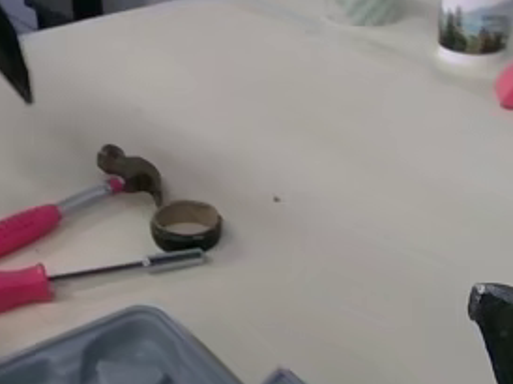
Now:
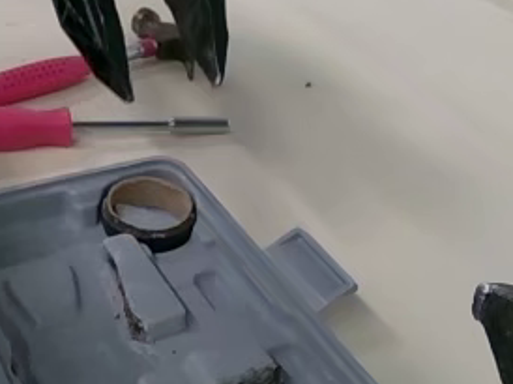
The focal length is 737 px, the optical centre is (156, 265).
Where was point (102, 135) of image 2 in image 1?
[79, 285]
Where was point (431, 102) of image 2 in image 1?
[398, 199]
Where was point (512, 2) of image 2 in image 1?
[461, 80]
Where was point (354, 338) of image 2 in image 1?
out of view
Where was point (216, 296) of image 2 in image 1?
out of view
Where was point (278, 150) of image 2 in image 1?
[253, 276]
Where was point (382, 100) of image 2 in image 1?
[350, 205]
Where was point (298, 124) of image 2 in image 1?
[270, 244]
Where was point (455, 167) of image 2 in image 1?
[431, 267]
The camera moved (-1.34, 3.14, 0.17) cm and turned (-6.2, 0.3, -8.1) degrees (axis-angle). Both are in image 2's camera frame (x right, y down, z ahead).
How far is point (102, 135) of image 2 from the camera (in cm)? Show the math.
Match in image 1: (79, 285)
Lens distortion: small
With the camera's turn undone = (79, 285) rotated by (6.2, -0.3, 8.1) degrees = (78, 194)
Shift in y = 194 - 135 = 59 px
Pixels from centre = 194 - 265 = -71 px
Depth = (focal length · move down - pixels from centre · move ahead) / shift = (737 · 3.14 - (-71) · 0.17) / 59 = (2314.18 - (-12.07)) / 59 = 2326.25 / 59 = 39.4 cm
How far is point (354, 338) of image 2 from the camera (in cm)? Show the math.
Match in image 1: out of view, so can't triangulate
Depth ≈ 29.4 cm
